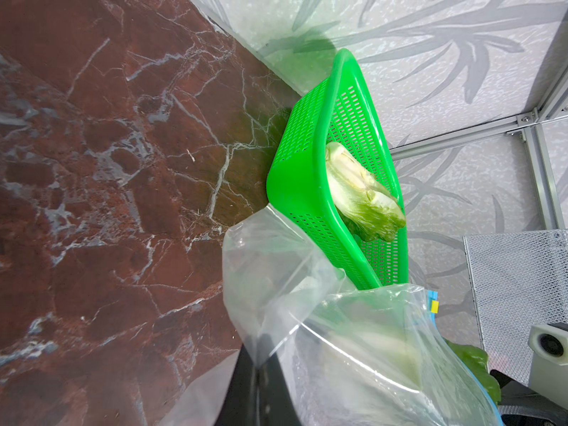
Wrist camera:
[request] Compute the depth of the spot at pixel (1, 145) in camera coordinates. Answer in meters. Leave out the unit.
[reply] 0.114
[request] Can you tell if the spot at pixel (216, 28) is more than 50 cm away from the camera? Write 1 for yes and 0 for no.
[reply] 0
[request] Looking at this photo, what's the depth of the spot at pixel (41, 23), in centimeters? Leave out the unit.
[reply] 13.4
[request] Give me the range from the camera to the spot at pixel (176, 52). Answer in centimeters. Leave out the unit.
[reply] 21.6
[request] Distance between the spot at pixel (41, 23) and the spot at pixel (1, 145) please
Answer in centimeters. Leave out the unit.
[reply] 7.9
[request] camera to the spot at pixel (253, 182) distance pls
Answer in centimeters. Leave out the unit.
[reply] 28.7
